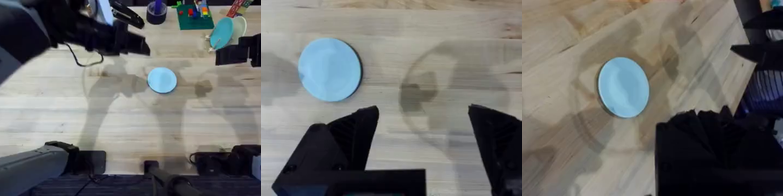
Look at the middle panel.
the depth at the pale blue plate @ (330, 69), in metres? Approx. 0.363 metres
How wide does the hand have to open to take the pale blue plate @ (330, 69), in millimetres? Approx. 120 millimetres
